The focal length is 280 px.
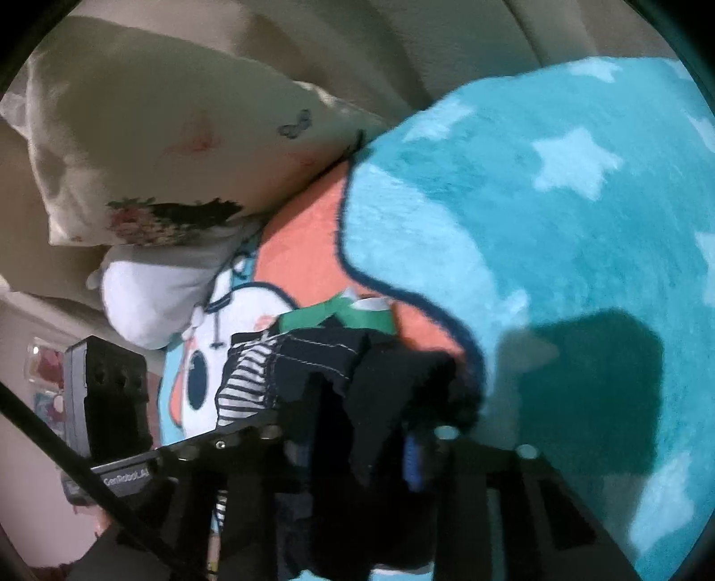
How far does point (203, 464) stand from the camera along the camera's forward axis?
64mm

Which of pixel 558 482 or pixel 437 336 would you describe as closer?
pixel 558 482

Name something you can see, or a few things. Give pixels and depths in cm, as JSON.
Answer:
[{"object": "pants", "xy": [312, 352], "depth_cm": 13.0}, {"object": "green garment", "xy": [357, 313], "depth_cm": 15.0}, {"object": "white cushion", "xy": [148, 294], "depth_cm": 32.7}, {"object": "cream pillow", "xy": [178, 133], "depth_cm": 13.9}, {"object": "blanket", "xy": [536, 223], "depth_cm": 10.9}]

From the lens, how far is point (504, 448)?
0.308 ft

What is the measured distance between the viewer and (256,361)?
0.487ft

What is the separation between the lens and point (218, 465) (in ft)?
0.213

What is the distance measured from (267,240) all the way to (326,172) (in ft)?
0.319

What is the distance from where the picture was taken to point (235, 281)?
0.317 m

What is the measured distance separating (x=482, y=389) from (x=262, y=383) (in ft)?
0.369

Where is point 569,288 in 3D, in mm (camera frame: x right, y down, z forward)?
(95, -8, 93)

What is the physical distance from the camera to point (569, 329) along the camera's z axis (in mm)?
90

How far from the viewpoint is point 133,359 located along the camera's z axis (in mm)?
176

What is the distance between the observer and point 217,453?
69 mm

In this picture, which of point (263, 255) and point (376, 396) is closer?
point (376, 396)

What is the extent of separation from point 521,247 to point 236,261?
318mm

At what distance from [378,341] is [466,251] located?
0.066m

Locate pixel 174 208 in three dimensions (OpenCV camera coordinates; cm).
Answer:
(-16.8, -9.3, 20.9)

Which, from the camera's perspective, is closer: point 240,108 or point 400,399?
point 400,399
